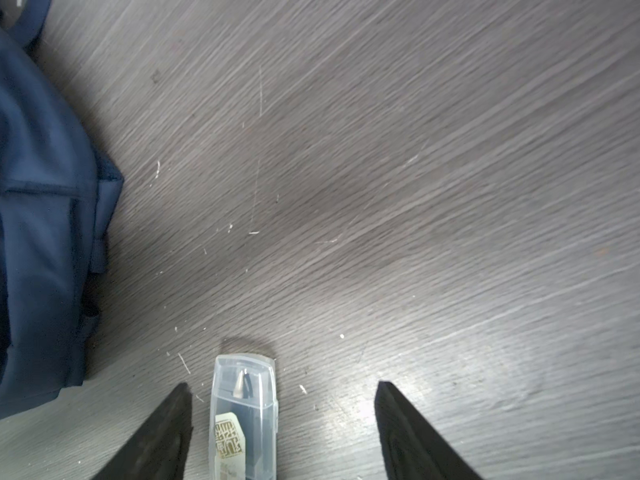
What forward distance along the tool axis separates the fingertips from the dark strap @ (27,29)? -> ~22 centimetres.
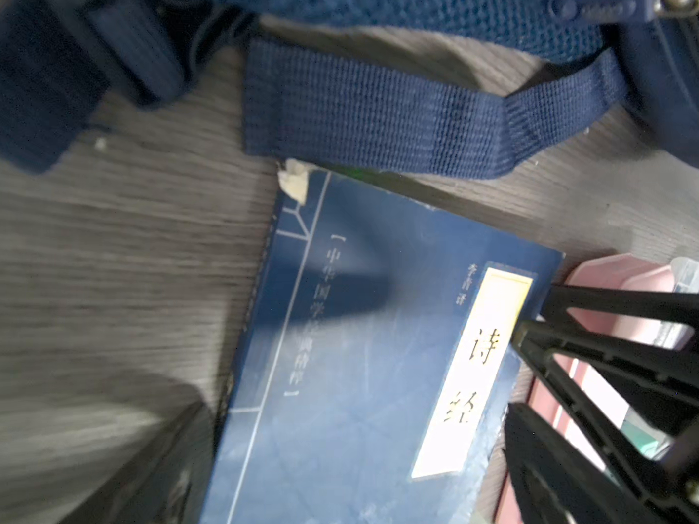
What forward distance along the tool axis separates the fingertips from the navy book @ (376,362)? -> ~2 centimetres.
